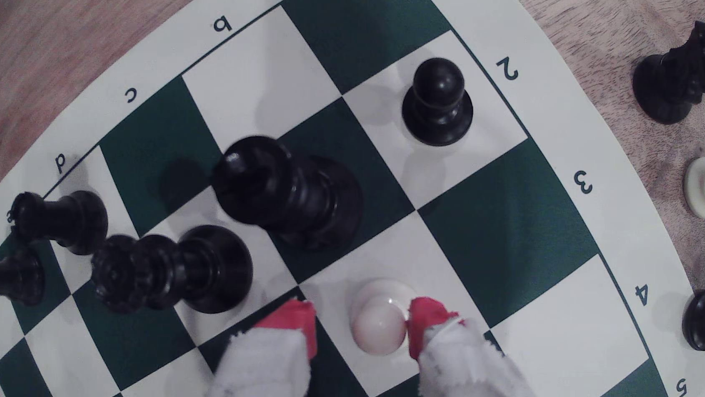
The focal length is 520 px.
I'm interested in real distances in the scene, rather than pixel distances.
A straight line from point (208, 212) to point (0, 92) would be 12.6 centimetres long.
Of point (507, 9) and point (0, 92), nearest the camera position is point (507, 9).
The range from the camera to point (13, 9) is 16.9 centimetres.
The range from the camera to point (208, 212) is 14.2 centimetres.
